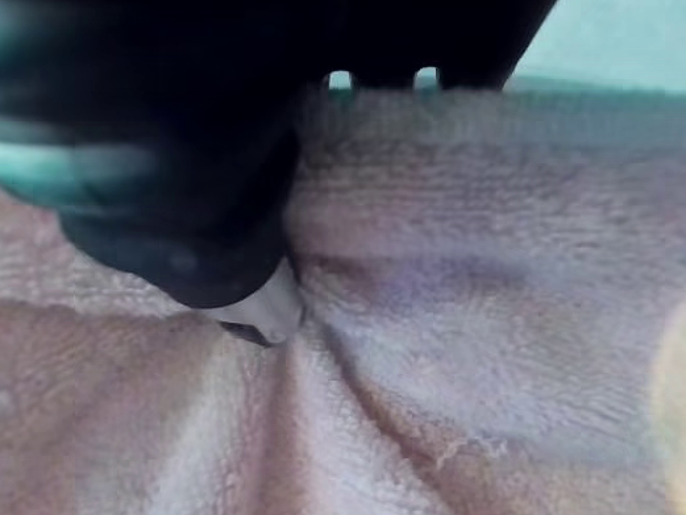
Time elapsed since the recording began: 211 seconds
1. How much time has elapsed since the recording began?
211 seconds
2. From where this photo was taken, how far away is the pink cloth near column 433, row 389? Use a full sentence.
Judging by eye, the pink cloth near column 433, row 389 is 95 millimetres from the camera.
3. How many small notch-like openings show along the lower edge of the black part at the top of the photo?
There are two small openings.
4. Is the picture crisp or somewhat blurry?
Somewhat blurry
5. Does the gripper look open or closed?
Closed
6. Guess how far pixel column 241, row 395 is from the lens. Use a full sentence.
The z-distance from the camera to pixel column 241, row 395 is 91 millimetres.
